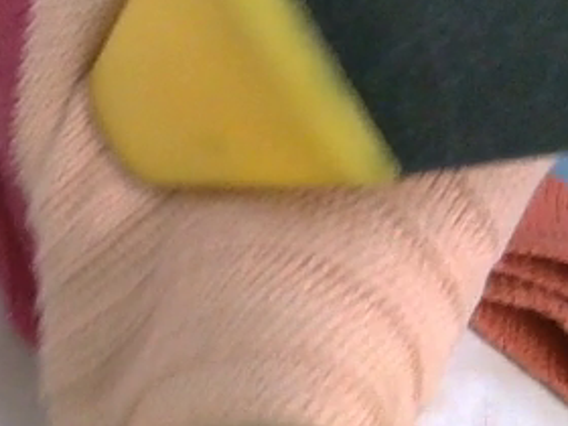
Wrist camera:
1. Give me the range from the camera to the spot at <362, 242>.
I'd estimate 9.1 centimeters.
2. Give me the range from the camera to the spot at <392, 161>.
I'd estimate 8.0 centimeters.
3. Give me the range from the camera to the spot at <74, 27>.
I'd estimate 9.8 centimeters.
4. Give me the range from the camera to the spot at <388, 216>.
I'd estimate 9.2 centimeters.
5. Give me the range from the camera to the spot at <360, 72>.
I'd estimate 7.8 centimeters.
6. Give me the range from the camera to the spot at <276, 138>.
I'd estimate 8.4 centimeters.
